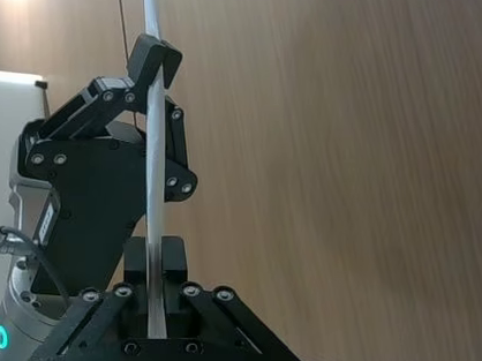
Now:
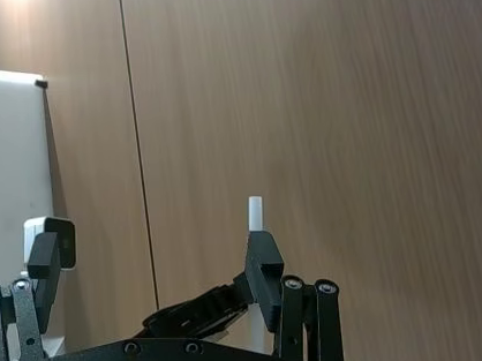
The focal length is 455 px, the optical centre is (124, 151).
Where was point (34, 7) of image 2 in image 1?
[33, 8]
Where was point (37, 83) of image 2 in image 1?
[37, 84]
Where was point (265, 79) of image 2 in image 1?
[265, 78]
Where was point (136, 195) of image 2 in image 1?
hidden
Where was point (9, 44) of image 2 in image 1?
[9, 45]
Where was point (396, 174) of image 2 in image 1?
[395, 173]
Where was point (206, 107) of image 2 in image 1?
[206, 107]
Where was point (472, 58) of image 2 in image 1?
[470, 57]
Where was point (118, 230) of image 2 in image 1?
hidden
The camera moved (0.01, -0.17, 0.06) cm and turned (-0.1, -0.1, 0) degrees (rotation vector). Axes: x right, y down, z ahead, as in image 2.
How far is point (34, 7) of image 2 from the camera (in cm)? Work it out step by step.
In image 1: (33, 8)
Lens distortion: small
With the camera's turn undone = (33, 8) rotated by (0.1, 0.1, 0) degrees = (34, 7)
Disparity in x = 34 - 34 = 0 px, too small to triangulate
Depth ≈ 121.1 cm
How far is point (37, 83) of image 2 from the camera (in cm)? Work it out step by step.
In image 1: (37, 84)
Lens distortion: small
With the camera's turn undone = (37, 84) rotated by (0.1, 0.1, 0) degrees = (38, 83)
Disparity in x = 38 - 37 = 1 px, too small to triangulate
Depth ≈ 114.4 cm
